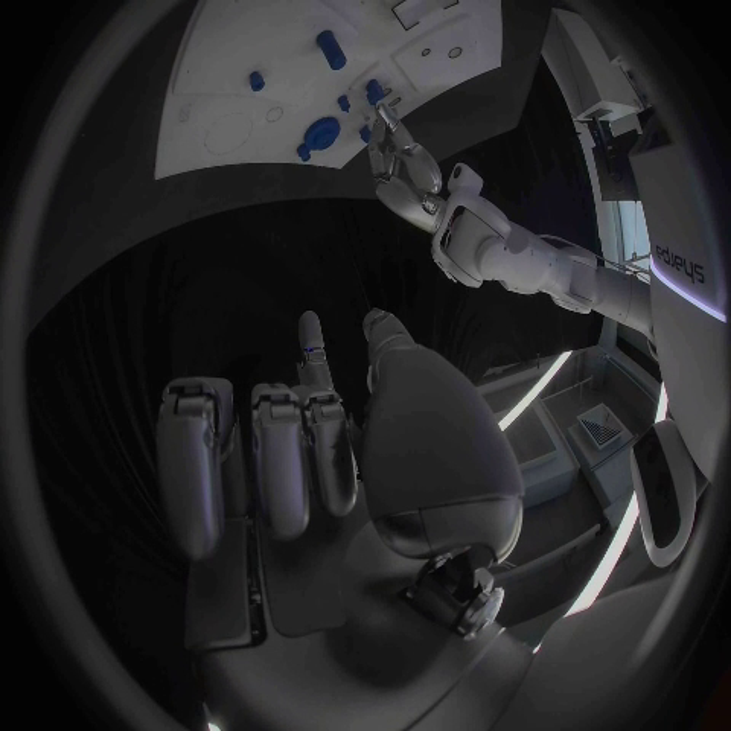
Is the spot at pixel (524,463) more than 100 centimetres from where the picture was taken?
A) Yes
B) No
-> A)
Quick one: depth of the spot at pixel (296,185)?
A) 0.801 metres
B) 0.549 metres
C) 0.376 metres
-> C)
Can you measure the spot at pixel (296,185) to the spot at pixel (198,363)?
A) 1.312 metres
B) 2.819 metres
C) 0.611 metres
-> C)
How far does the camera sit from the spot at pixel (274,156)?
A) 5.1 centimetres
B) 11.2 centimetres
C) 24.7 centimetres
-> C)
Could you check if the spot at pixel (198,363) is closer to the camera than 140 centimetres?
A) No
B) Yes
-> B)
